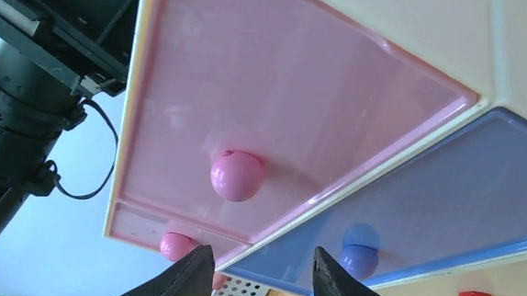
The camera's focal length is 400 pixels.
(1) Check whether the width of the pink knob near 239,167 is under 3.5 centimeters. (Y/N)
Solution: Y
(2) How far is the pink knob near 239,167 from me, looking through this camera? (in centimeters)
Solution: 13.8 centimeters or so.
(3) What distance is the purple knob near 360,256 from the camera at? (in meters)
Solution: About 0.192 meters.
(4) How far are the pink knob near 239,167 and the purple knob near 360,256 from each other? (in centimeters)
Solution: Just about 8.5 centimeters.
